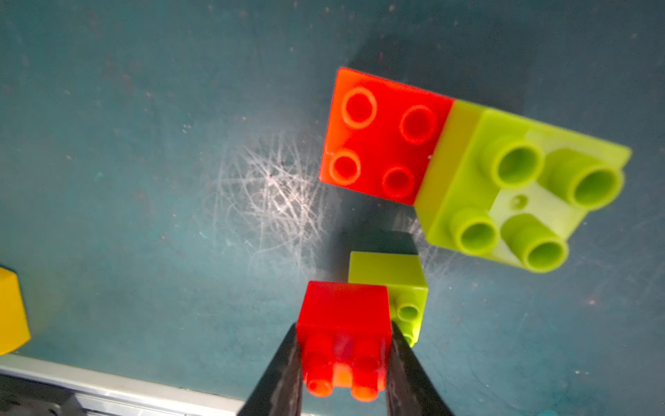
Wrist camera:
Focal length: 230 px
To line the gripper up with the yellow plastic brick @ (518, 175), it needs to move thirty-nine millimetres to the right.
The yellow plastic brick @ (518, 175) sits fifty millimetres from the camera.
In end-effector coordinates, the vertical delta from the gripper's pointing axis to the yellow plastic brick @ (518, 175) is seventy-one millimetres up.
